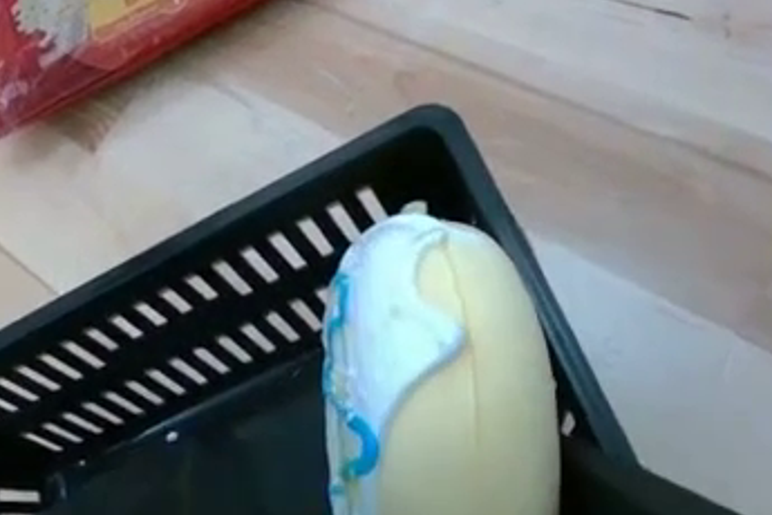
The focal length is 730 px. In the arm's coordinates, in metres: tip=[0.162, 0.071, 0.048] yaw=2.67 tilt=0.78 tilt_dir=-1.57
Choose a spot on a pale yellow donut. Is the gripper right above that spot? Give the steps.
Pale yellow donut: pixel (439, 448)
Going straight down, the gripper lands at: (378, 463)
Offset right in the image ≈ 0.015 m
Offset up in the image ≈ -0.003 m
Image right, in the arm's axes = (cos(yaw), sin(yaw)) = (cos(2.67), sin(2.67)) = (-0.891, 0.454)
Image up, in the arm's axes = (-sin(yaw), cos(yaw)) = (-0.454, -0.891)
Move = offset right × image right + offset up × image up = 0.015 × (-0.891, 0.454) + (-0.003) × (-0.454, -0.891) = (-0.012, 0.009) m
Target = tip + move = (0.162, 0.071) + (-0.012, 0.009) = (0.150, 0.080) m
Length of the move = √((-0.012)² + 0.009²) = 0.015 m
Lined up (within 0.02 m)? 0.015 < 0.02, so yes
